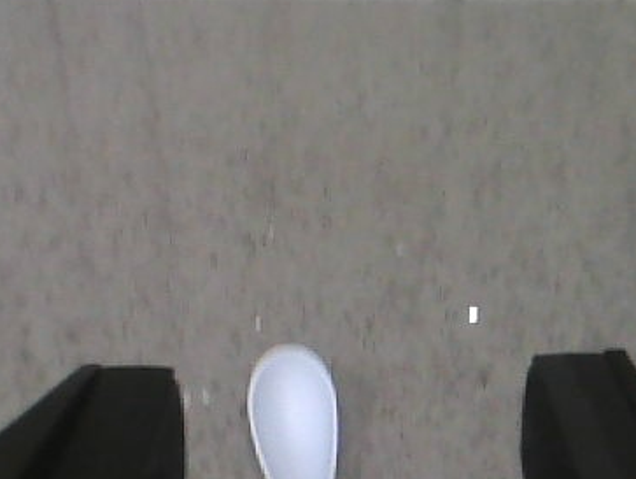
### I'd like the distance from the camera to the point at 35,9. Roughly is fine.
0.62 meters.

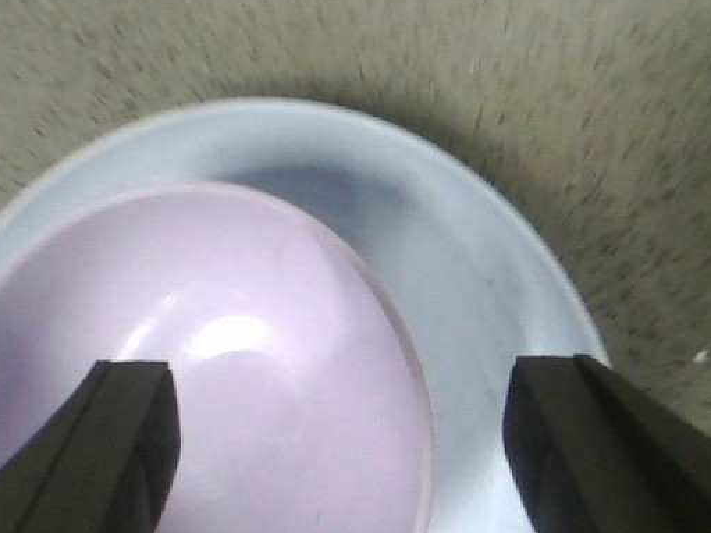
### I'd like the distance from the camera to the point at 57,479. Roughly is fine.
0.08 meters.

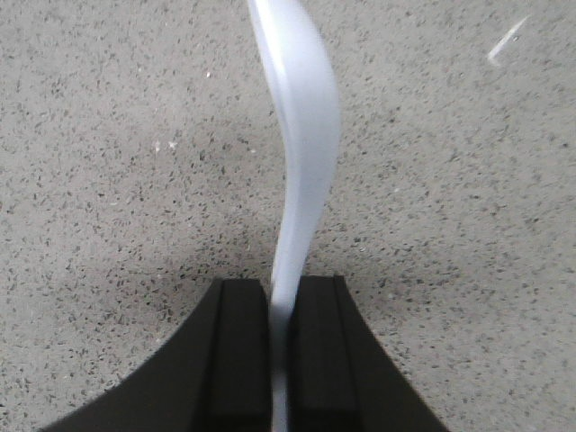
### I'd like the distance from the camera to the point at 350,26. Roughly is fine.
0.26 meters.

